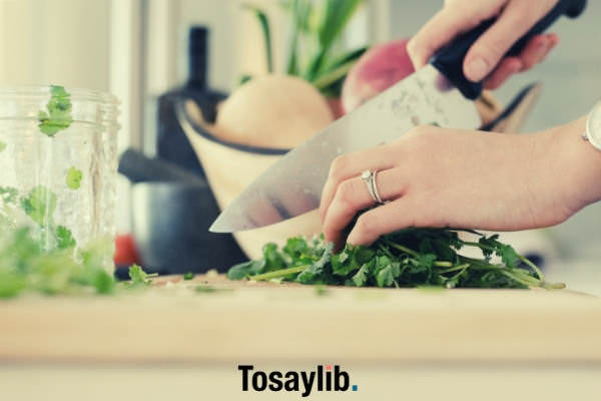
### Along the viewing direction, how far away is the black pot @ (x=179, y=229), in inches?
about 39.6 in

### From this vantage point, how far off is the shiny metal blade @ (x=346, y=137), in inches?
about 33.6 in

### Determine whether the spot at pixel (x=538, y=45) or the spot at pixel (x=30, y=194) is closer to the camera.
the spot at pixel (x=30, y=194)

